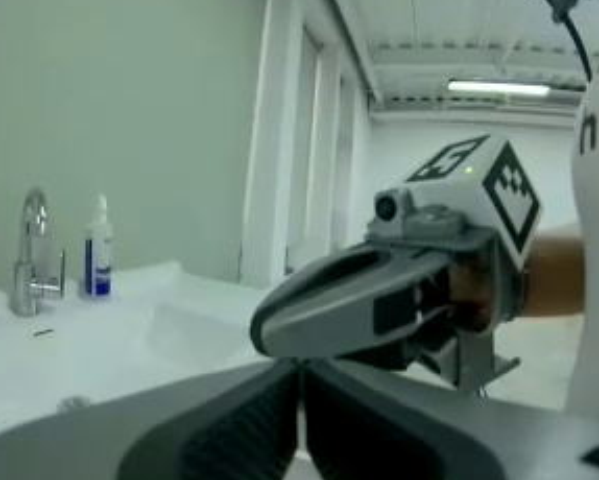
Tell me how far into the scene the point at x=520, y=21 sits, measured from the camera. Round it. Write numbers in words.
one hundred ninety-eight centimetres

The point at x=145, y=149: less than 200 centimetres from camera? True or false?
true

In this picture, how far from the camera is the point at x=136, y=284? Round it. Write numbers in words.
eighty-one centimetres

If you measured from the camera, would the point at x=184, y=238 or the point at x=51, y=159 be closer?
the point at x=51, y=159

